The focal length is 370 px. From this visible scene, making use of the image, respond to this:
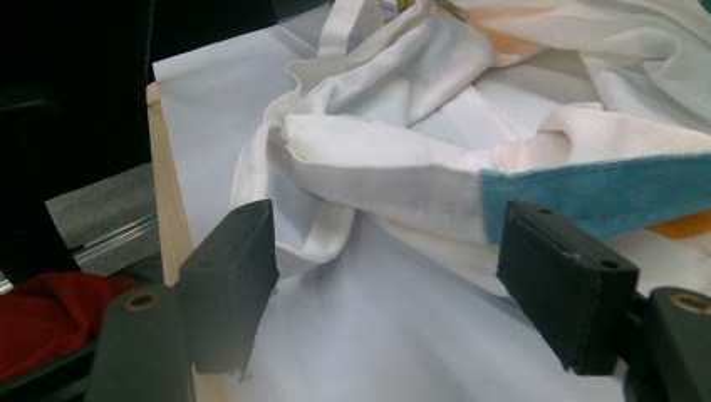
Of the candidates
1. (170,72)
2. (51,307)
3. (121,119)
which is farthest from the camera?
(121,119)

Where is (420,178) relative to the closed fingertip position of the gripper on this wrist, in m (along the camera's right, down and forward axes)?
(0.019, -0.016, 0.045)

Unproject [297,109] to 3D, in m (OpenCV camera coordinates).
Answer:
(-0.040, -0.064, 0.256)

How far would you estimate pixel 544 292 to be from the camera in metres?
0.085

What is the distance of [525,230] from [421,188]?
7.2 centimetres

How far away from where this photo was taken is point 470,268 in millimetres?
169

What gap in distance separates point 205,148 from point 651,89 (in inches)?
12.56

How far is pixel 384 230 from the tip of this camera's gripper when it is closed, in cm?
9.7

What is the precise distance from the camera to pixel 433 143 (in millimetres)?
212

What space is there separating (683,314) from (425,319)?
114mm

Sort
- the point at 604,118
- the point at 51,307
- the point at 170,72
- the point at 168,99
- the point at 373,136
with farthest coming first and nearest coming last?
the point at 170,72 > the point at 168,99 > the point at 51,307 > the point at 373,136 > the point at 604,118

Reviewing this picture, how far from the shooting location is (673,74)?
197mm

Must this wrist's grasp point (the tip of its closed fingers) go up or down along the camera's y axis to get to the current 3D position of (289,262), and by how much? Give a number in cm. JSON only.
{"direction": "down", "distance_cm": 2.2}

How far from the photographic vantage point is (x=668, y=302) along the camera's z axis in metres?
0.064

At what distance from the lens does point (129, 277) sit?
381 mm

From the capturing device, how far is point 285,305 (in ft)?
0.603

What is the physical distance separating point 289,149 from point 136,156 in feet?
4.616

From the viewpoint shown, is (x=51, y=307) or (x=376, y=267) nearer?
(x=376, y=267)

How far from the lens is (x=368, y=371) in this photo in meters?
0.155

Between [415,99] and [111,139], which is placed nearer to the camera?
[415,99]

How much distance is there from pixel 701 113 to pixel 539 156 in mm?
80

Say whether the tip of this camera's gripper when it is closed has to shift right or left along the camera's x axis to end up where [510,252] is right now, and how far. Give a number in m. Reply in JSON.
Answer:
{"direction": "right", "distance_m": 0.034}

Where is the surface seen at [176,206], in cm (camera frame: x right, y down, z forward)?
(-13.3, 0.5, 27.2)

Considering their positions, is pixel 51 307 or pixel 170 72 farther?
pixel 170 72

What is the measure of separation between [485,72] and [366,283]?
0.231 metres

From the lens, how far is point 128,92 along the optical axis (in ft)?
3.936

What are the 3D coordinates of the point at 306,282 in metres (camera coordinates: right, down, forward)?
(-0.026, 0.043, 0.192)
